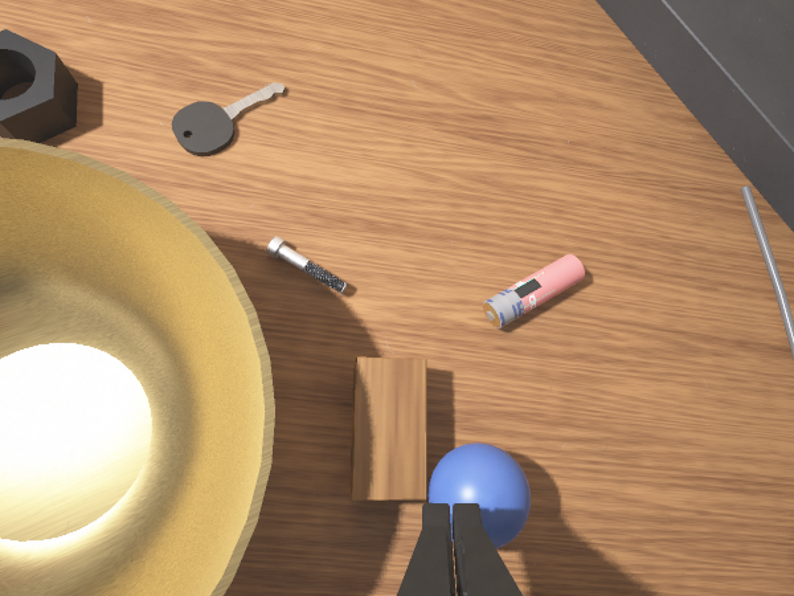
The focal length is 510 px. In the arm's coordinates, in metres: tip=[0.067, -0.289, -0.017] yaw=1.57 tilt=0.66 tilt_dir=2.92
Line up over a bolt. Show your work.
Bolt: pixel (305, 264)
Going straight down, the gripper lands at: (418, 495)
Offset right in the picture ≈ -0.052 m
Offset up in the picture ≈ 0.097 m
Picture right, in the arm's axes = (cos(yaw), sin(yaw)) = (cos(1.57), sin(1.57)) = (0.001, 1.000)
Picture up, in the arm's axes = (-sin(yaw), cos(yaw)) = (-1.000, 0.001)
Move = offset right × picture right + offset up × picture up = -0.052 × (0.001, 1.000) + 0.097 × (-1.000, 0.001) = (-0.097, -0.052) m
New position = tip + move = (0.067, -0.289) + (-0.097, -0.052) = (-0.030, -0.341) m
Length of the move = √((-0.097)² + (-0.052)²) = 0.110 m
Lined up already (within 0.02 m)? 0.110 ≥ 0.02, so no
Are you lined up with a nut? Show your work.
Nut: pixel (43, 101)
Going straight down, the gripper lands at: (418, 495)
Offset right in the picture ≈ -0.160 m
Offset up in the picture ≈ 0.157 m
Picture right, in the arm's axes = (cos(yaw), sin(yaw)) = (cos(1.57), sin(1.57)) = (0.001, 1.000)
Picture up, in the arm's axes = (-sin(yaw), cos(yaw)) = (-1.000, 0.001)
Move = offset right × picture right + offset up × picture up = -0.160 × (0.001, 1.000) + 0.157 × (-1.000, 0.001) = (-0.157, -0.160) m
New position = tip + move = (0.067, -0.289) + (-0.157, -0.160) = (-0.090, -0.449) m
Length of the move = √((-0.157)² + (-0.160)²) = 0.224 m
Lined up (within 0.02 m)? 0.224 ≥ 0.02, so no
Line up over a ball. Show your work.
Ball: pixel (485, 486)
Going straight down, the gripper lands at: (418, 495)
Offset right in the picture ≈ 0.018 m
Offset up in the picture ≈ 0.006 m
Picture right, in the arm's axes = (cos(yaw), sin(yaw)) = (cos(1.57), sin(1.57)) = (0.001, 1.000)
Picture up, in the arm's axes = (-sin(yaw), cos(yaw)) = (-1.000, 0.001)
Move = offset right × picture right + offset up × picture up = 0.018 × (0.001, 1.000) + 0.006 × (-1.000, 0.001) = (-0.006, 0.018) m
New position = tip + move = (0.067, -0.289) + (-0.006, 0.018) = (0.061, -0.271) m
Length of the move = √((-0.006)² + 0.018²) = 0.019 m
Lined up already (within 0.02 m)? 0.019 < 0.02, so yes
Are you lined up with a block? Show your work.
Block: pixel (388, 429)
Going straight down, the gripper lands at: (418, 495)
Offset right in the picture ≈ -0.015 m
Offset up in the picture ≈ 0.026 m
Picture right, in the arm's axes = (cos(yaw), sin(yaw)) = (cos(1.57), sin(1.57)) = (0.001, 1.000)
Picture up, in the arm's axes = (-sin(yaw), cos(yaw)) = (-1.000, 0.001)
Move = offset right × picture right + offset up × picture up = -0.015 × (0.001, 1.000) + 0.026 × (-1.000, 0.001) = (-0.026, -0.015) m
New position = tip + move = (0.067, -0.289) + (-0.026, -0.015) = (0.041, -0.304) m
Length of the move = √((-0.026)² + (-0.015)²) = 0.030 m
Lined up (within 0.02 m)? 0.030 ≥ 0.02, so no
